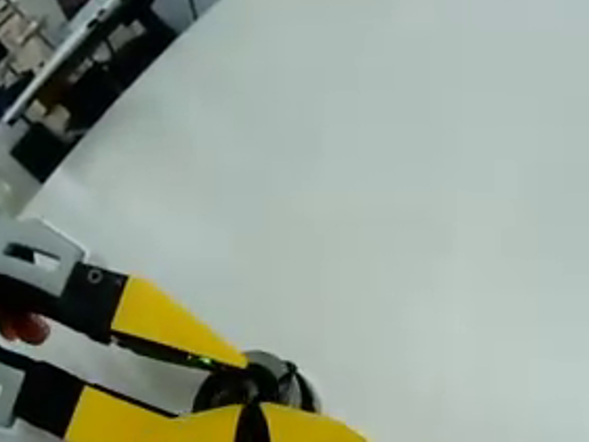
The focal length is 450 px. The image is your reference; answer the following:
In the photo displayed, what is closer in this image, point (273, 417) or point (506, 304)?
point (273, 417)

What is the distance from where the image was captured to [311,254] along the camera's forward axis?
7.66 inches

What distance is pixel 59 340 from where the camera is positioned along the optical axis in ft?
0.853

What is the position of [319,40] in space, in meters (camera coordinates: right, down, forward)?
(0.022, -0.144, 0.335)

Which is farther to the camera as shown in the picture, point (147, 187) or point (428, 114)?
point (147, 187)

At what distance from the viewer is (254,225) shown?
229mm

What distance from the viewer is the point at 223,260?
0.733 feet

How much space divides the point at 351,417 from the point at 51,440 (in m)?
0.174

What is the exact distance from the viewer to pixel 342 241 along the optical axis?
0.189 metres

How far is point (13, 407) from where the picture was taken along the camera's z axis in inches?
4.74

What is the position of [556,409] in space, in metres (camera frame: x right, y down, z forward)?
(0.075, 0.054, 0.102)

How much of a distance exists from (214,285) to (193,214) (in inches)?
2.69

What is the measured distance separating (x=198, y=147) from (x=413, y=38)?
0.177 meters

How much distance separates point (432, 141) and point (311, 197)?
65 millimetres

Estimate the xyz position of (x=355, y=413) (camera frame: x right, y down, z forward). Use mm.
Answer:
(21, 64, 136)

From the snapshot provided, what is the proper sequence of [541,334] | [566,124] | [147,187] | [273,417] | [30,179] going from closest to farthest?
[273,417] < [541,334] < [566,124] < [147,187] < [30,179]

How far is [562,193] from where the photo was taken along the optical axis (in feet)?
0.466

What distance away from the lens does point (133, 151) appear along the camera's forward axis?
402 millimetres

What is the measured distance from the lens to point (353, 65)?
0.281m

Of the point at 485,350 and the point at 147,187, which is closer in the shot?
the point at 485,350

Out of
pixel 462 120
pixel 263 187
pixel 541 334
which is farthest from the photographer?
pixel 263 187

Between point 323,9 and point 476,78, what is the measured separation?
0.219m

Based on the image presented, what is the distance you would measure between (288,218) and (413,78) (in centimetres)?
10.7
